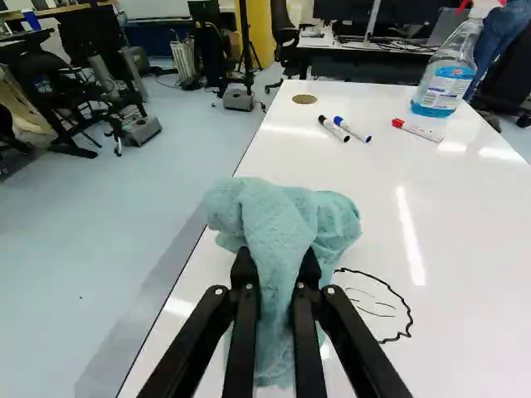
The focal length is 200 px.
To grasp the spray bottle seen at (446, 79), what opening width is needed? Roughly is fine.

11 cm.

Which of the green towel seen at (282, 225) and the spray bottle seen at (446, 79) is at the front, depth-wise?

The green towel.

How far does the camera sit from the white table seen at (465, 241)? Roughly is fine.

28 cm.

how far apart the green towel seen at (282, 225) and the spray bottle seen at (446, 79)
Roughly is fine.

62 cm.

